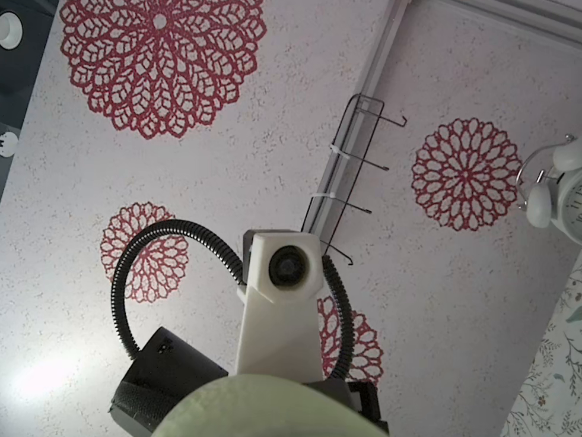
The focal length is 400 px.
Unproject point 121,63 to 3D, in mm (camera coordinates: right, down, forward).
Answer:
(-307, -259, 713)

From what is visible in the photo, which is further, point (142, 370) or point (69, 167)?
point (69, 167)

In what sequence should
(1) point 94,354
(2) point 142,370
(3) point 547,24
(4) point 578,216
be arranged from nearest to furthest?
(2) point 142,370, (4) point 578,216, (3) point 547,24, (1) point 94,354

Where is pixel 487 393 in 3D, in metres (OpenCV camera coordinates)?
(0.319, 0.271, 0.660)

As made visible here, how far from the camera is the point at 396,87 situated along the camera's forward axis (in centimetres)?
67.8

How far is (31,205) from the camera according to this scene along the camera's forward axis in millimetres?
721

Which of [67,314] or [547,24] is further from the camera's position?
[67,314]

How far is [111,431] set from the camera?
699mm

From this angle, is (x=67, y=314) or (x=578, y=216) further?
(x=67, y=314)

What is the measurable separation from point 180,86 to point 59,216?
31.8 cm

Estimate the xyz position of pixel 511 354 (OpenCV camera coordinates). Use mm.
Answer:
(355, 209, 659)

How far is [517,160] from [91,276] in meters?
0.753

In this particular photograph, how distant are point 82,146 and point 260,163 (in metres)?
0.334

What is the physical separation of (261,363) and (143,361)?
0.104 m

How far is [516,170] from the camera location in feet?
2.184

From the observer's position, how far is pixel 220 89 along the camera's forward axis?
699 millimetres

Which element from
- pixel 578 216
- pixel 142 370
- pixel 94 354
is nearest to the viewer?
pixel 142 370

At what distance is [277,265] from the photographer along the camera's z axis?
200 millimetres

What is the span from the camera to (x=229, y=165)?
2.279 feet

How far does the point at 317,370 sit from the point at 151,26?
69.5 cm

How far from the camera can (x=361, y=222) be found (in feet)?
2.225

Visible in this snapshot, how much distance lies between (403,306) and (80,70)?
2.278 feet

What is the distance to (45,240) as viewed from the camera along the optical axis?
0.717 meters
